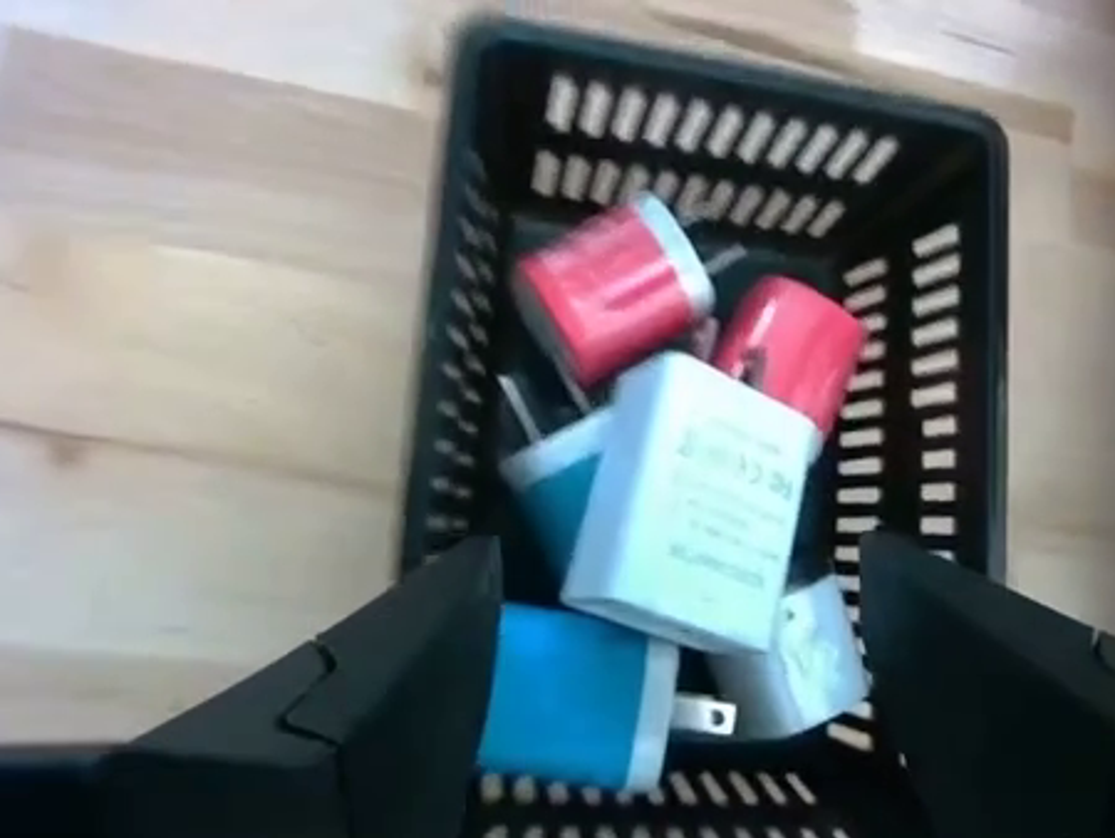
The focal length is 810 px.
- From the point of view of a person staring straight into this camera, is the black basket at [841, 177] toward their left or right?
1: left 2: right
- 1
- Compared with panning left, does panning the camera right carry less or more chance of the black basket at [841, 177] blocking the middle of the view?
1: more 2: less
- 1
